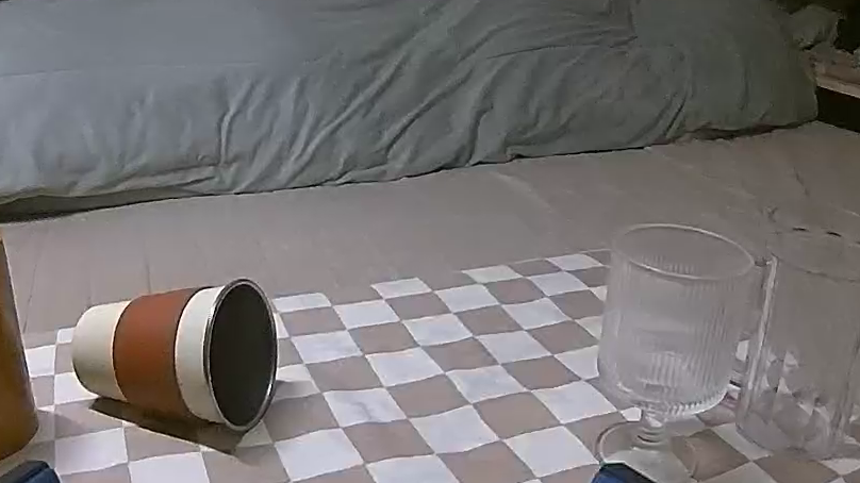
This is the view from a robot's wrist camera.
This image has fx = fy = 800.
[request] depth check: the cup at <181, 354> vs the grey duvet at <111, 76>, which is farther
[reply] My answer is the grey duvet.
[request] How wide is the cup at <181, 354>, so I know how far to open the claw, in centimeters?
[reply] 7.0 cm or so.
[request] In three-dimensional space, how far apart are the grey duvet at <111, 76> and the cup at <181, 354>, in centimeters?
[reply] I'd say 78.5 cm.
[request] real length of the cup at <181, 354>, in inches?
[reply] I'd put the cup at <181, 354> at 4.7 in.
